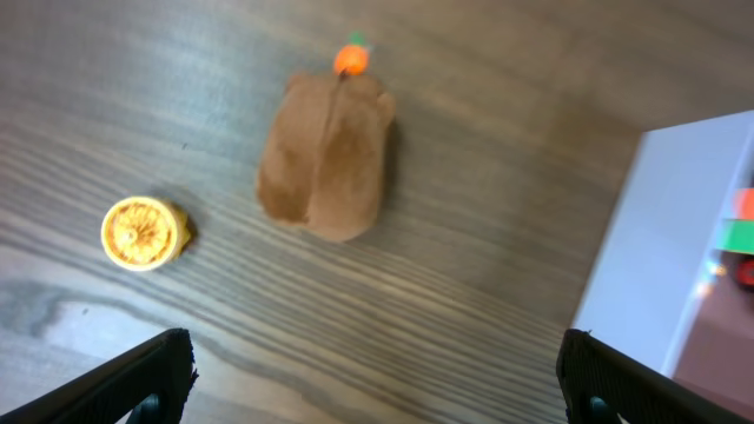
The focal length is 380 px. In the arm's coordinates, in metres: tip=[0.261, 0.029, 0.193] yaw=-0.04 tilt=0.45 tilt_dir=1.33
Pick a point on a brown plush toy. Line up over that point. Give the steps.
Brown plush toy: pixel (321, 171)
Where the gripper would land: (351, 251)
Gap right in the picture ≈ -0.019 m
Gap up in the picture ≈ 0.054 m
Picture right, in the arm's axes = (cos(yaw), sin(yaw)) = (cos(-0.04), sin(-0.04)) = (0.999, -0.040)
Picture up, in the arm's axes = (-sin(yaw), cos(yaw)) = (0.040, 0.999)
Move = gap right × picture right + gap up × picture up = -0.019 × (0.999, -0.040) + 0.054 × (0.040, 0.999) = (-0.017, 0.055) m
New position = tip + move = (0.261, 0.029) + (-0.017, 0.055) = (0.244, 0.084) m
Distance to move = √((-0.017)² + 0.055²) = 0.058 m
Already lined up (within 0.02 m)? 0.058 ≥ 0.02, so no
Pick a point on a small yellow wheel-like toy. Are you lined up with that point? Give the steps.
Small yellow wheel-like toy: pixel (145, 233)
Where the gripper would land: (351, 251)
Gap right in the picture ≈ -0.143 m
Gap up in the picture ≈ 0.015 m
Picture right, in the arm's axes = (cos(yaw), sin(yaw)) = (cos(-0.04), sin(-0.04)) = (0.999, -0.040)
Picture up, in the arm's axes = (-sin(yaw), cos(yaw)) = (0.040, 0.999)
Move = gap right × picture right + gap up × picture up = -0.143 × (0.999, -0.040) + 0.015 × (0.040, 0.999) = (-0.142, 0.021) m
New position = tip + move = (0.261, 0.029) + (-0.142, 0.021) = (0.119, 0.050) m
Distance to move = √((-0.142)² + 0.021²) = 0.144 m
Lined up (within 0.02 m)? 0.144 ≥ 0.02, so no
